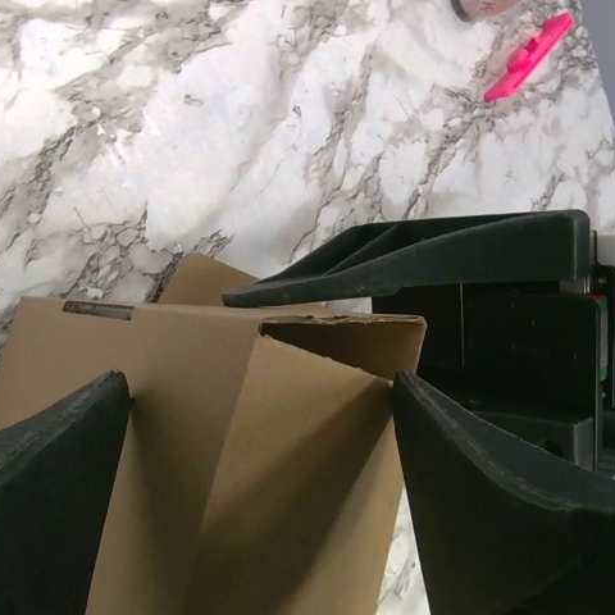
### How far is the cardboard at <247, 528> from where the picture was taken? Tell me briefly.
It's 12.3 cm away.

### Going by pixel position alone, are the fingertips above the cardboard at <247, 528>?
Yes.

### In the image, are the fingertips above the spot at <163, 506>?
Yes.

